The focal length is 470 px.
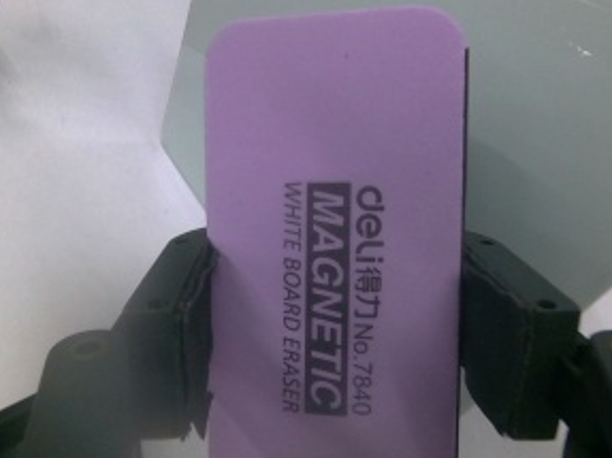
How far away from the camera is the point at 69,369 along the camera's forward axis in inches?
2.37

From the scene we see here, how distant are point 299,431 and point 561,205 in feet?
0.267

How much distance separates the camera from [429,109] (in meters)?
0.081

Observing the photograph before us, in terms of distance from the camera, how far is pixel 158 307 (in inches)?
2.77

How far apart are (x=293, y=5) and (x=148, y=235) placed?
12.9 cm

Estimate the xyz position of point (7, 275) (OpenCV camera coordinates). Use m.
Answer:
(-0.140, 0.022, 0.211)

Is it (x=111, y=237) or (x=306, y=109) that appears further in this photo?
(x=111, y=237)

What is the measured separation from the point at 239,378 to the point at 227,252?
0.078ft

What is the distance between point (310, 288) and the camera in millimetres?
84

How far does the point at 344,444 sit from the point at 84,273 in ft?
0.571

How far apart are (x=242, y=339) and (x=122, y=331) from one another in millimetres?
25

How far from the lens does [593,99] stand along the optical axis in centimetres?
10.6

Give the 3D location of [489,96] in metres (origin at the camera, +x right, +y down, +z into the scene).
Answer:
(0.048, -0.035, 0.123)

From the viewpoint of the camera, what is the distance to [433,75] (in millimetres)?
80

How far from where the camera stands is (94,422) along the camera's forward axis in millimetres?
52

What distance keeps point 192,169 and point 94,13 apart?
8.36 inches

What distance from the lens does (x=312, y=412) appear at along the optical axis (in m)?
0.084

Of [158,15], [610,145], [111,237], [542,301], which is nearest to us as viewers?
[542,301]

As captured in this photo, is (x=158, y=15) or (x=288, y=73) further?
(x=158, y=15)

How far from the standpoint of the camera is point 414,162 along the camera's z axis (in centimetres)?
8.1

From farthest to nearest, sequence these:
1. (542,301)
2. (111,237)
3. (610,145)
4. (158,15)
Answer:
(158,15) → (111,237) → (610,145) → (542,301)

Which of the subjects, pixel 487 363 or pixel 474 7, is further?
pixel 474 7

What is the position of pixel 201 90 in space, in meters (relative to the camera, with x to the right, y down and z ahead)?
(-0.052, -0.069, 0.229)
